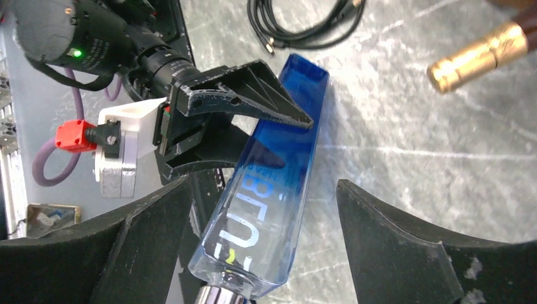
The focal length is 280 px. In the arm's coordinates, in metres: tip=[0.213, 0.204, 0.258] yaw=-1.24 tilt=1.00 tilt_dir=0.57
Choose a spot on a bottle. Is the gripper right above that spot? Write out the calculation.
Bottle: at (241, 261)
Spot straight below the gripper: (299, 181)
Gap right in the picture ≈ -0.021 m
Gap up in the picture ≈ -0.047 m
Picture right, in the arm's axes = (cos(yaw), sin(yaw)) = (cos(-1.24), sin(-1.24)) = (0.325, -0.946)
Picture up, in the arm's axes = (-sin(yaw), cos(yaw)) = (0.946, 0.325)
Move = gap right · picture right + gap up · picture up = -0.021 · (0.325, -0.946) + (-0.047) · (0.946, 0.325) = (-0.051, 0.005) m
Target = tip + move = (0.213, 0.204) + (-0.051, 0.005) = (0.162, 0.209) m
Distance to move = √((-0.051)² + 0.005²) = 0.051 m
Lined up (within 0.02 m)? 0.051 ≥ 0.02, so no
